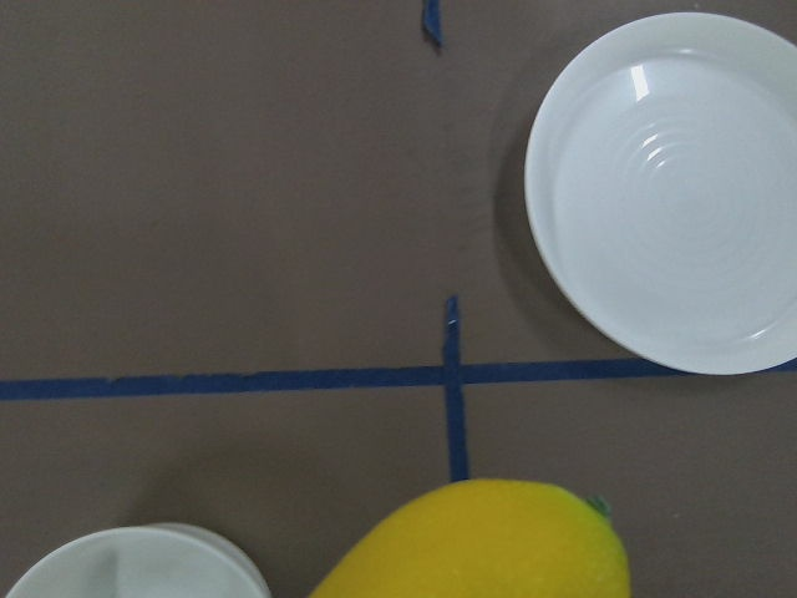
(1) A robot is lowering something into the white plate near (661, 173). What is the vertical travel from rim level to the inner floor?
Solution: approx. 0.011 m
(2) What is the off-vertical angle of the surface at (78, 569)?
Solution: approx. 30°
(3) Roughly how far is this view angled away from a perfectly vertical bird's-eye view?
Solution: approx. 5°
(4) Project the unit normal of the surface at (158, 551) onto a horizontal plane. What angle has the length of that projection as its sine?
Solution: approx. 26°
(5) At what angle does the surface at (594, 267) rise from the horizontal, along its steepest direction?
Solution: approx. 5°
